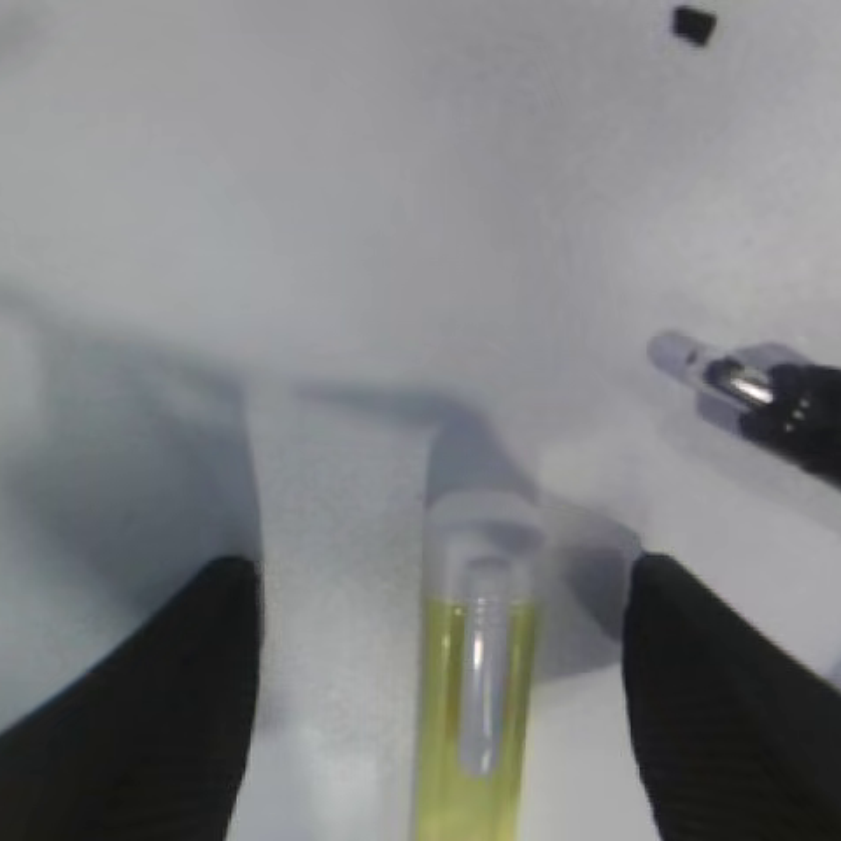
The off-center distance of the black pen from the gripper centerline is 4.9 centimeters right.
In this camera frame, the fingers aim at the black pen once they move up.
